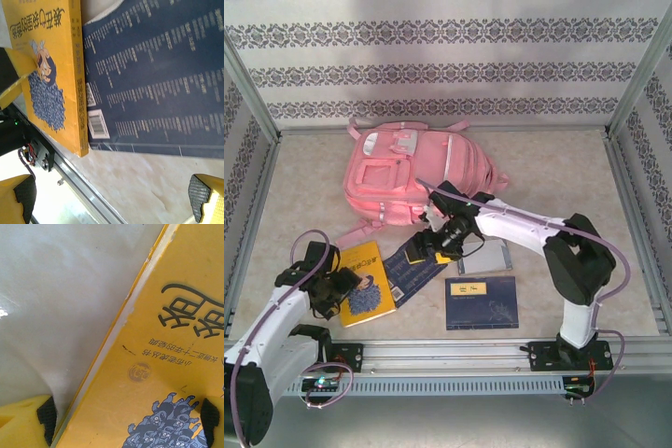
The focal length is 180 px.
Operator: In a straight line, how far is the yellow book located at (x=191, y=340) from the fingertips?
(A) 4.5 cm
(B) 1.4 cm
(C) 7.8 cm
(D) 2.5 cm
Robot: (A)
